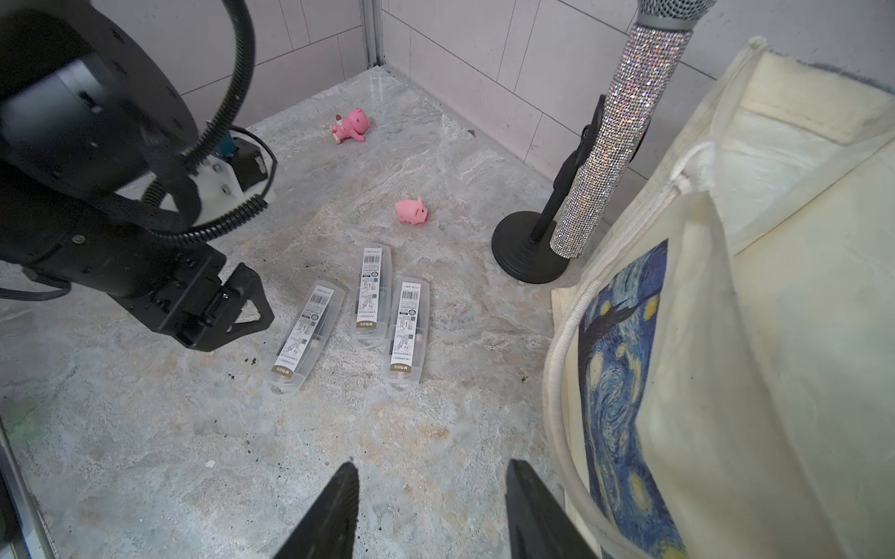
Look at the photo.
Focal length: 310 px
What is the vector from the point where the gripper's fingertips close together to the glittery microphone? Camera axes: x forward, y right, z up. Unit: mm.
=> (117, 153, 215)
